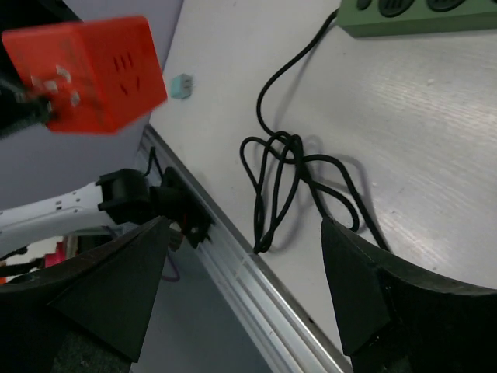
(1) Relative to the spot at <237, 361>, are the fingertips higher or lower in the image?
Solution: higher
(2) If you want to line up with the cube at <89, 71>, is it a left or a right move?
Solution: left
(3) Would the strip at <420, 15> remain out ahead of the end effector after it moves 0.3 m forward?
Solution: no
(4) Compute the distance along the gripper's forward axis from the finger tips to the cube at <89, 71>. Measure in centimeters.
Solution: 7 cm
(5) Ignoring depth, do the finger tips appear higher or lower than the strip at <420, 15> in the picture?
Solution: lower
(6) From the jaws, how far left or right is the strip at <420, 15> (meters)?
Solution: 0.15 m to the right
